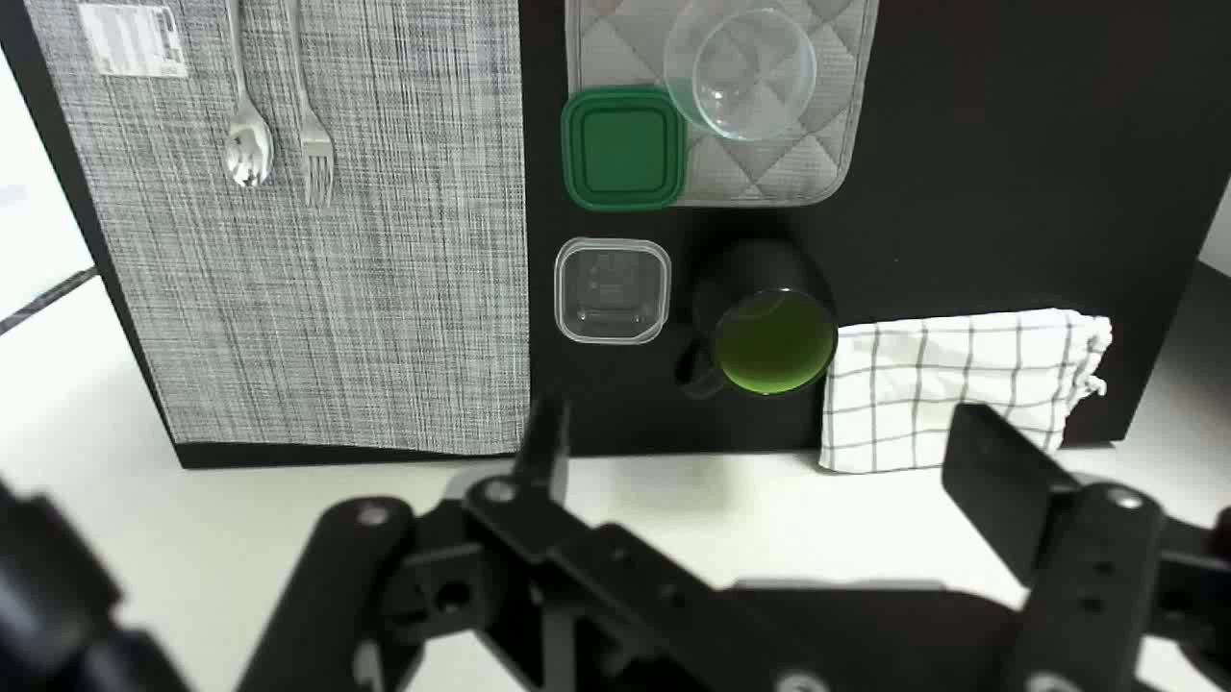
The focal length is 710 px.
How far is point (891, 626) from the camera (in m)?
0.09
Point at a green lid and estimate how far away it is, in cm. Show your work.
Position in the image: (622, 150)
Edges: (622, 86), (626, 211)
Apparent span = sqrt((626 - 622)^2 + (211 - 86)^2) = 125 px
Physical span: about 8.9 cm
Distance = focal length * physical span / apparent span = 710 * 8.9 / 125 = 50.6 cm
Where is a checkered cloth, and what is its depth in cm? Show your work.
Position in the image: (923, 383)
Edges: (823, 401), (1099, 379)
Apparent span = sqrt((1099 - 823)^2 + (401 - 379)^2) = 277 px
Physical span: about 24.3 cm
Distance = focal length * physical span / apparent span = 710 * 24.3 / 277 = 62.3 cm
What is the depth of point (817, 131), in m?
0.51
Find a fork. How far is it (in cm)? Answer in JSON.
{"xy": [316, 154], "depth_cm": 52.6}
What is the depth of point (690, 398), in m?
0.63
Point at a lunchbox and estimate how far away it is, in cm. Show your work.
Position in the image: (612, 292)
Edges: (555, 290), (670, 293)
Apparent span = sqrt((670 - 555)^2 + (293 - 290)^2) = 115 px
Physical span: about 9.3 cm
Distance = focal length * physical span / apparent span = 710 * 9.3 / 115 = 57.4 cm
